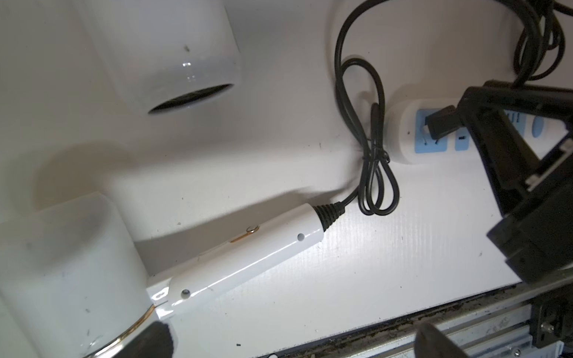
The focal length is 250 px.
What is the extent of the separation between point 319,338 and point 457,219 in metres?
0.19

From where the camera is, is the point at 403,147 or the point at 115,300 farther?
the point at 403,147

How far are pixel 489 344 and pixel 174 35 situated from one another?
17.76 inches

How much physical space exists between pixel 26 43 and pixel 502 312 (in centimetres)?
52.4

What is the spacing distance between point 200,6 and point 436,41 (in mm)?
208

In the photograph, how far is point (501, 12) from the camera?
242 mm

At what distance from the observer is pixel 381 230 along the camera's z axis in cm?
24.4

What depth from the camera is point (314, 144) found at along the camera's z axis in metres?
0.21

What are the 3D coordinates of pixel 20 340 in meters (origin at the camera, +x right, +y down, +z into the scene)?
(-0.199, 0.113, 0.183)

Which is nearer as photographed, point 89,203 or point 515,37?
point 89,203

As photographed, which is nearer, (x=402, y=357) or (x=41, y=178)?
(x=41, y=178)

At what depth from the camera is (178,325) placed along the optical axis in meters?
0.21

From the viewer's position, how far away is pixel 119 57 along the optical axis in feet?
0.42

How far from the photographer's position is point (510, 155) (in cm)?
14.6

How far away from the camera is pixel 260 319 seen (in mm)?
227

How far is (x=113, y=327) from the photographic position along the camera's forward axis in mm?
141

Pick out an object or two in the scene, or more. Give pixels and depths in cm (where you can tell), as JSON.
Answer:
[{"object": "small black plastic plug", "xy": [440, 123], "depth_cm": 20.1}, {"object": "thin black cord", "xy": [374, 157]}, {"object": "white T-shaped plastic blow dryer", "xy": [238, 258], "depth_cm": 17.8}]

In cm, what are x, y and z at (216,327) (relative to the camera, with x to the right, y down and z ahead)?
(-6.3, 12.6, 21.8)
